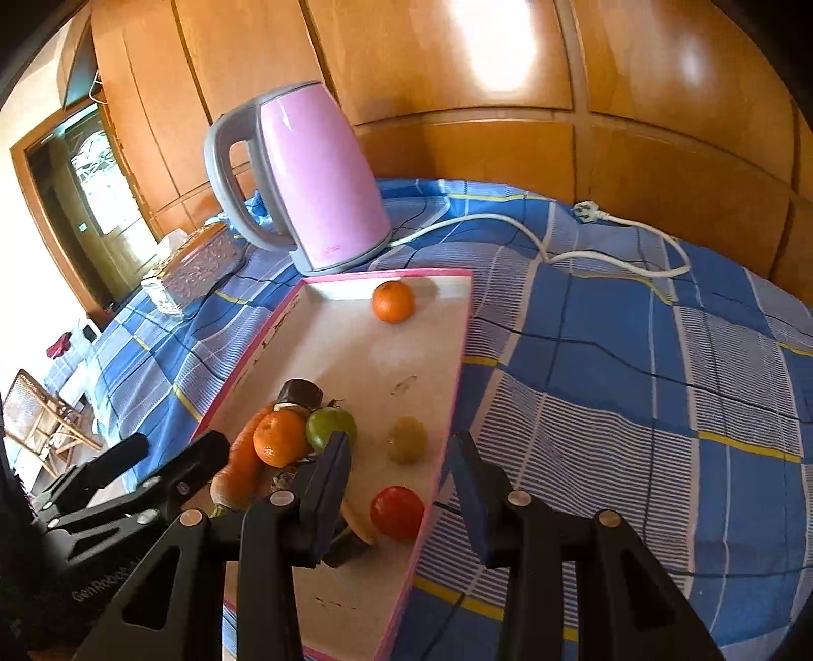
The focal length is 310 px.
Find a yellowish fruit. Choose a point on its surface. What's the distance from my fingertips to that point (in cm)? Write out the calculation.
Where the fingertips would meet: pixel (402, 440), depth ≈ 12.9 cm
Yellowish fruit: pixel (406, 440), depth ≈ 17.7 cm
Ahead = object depth - fingertip depth = 17.7 - 12.9 = 4.8 cm
Right of the fingertips ≈ 0.3 cm
Down from the fingertips ≈ 1.3 cm
Straight-line distance = √(ahead² + right² + down²) = √(4.8² + 0.3² + 1.3²) = 5.0 cm
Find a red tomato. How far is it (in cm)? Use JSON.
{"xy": [397, 511], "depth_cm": 14.6}
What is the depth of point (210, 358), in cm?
31.6
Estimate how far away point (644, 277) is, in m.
0.248
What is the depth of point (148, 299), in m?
0.582
